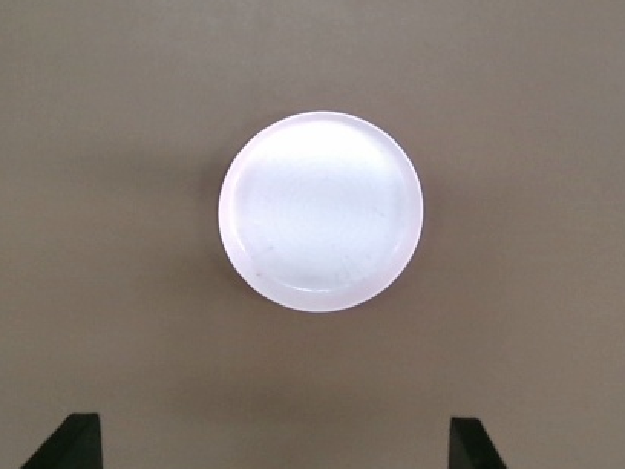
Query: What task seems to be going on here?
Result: Possibly reaching for a plate
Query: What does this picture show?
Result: A round, pale plate sits on a plain brownish surface, with the dark tips of a gripper visible at the bottom edge.
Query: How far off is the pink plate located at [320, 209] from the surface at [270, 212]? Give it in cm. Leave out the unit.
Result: 4.6
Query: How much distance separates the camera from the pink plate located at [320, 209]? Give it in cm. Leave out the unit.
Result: 54.5
